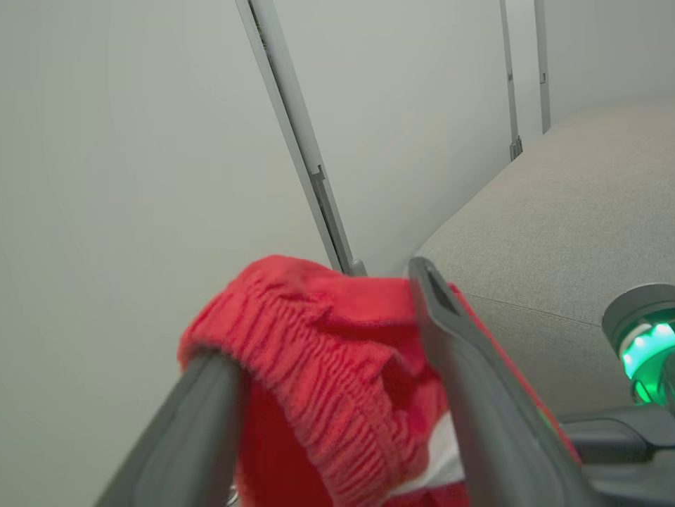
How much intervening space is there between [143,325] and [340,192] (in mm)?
489

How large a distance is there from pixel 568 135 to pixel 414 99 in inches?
16.58

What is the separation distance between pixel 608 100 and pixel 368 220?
1.07 meters

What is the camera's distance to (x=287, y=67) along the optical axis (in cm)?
67.9

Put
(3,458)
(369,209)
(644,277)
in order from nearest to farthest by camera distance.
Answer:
(644,277), (3,458), (369,209)

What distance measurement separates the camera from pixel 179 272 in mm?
599

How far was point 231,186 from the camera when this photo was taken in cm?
63.8

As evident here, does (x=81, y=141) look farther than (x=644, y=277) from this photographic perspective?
Yes

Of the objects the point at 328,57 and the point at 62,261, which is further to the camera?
the point at 328,57

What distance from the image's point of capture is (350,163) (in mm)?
831

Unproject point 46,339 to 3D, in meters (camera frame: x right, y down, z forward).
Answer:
(-0.405, 0.120, 0.487)

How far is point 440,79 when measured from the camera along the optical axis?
1027mm

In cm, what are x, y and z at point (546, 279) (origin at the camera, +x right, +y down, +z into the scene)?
(28.0, 3.5, 44.1)

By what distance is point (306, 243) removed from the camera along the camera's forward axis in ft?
2.55

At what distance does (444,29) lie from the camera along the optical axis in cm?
100.2

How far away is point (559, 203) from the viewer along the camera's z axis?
0.56 metres

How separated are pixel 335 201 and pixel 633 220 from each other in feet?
1.85

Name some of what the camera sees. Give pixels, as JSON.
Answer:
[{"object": "elastic waistband", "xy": [300, 330]}]
